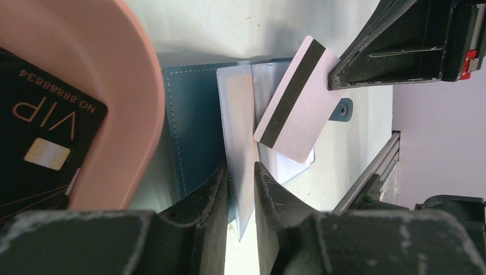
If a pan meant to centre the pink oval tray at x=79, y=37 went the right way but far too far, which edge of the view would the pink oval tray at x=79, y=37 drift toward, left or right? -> right
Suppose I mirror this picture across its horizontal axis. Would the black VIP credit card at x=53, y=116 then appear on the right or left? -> left
